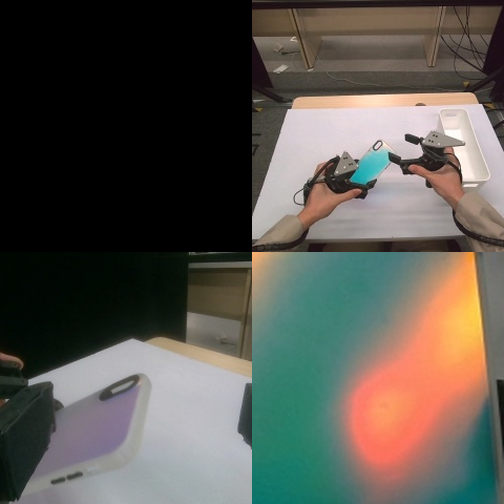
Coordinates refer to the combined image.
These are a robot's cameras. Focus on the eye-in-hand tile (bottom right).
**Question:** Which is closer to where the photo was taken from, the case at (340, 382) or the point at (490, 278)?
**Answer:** The case at (340, 382).

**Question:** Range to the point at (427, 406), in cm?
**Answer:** 8.3 cm.

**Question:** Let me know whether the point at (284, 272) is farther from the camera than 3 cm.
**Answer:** Yes.

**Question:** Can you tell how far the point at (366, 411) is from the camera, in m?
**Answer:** 0.080 m.

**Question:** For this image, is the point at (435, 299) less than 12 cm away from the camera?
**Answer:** Yes.

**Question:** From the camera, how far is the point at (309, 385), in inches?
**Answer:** 3.1 in.

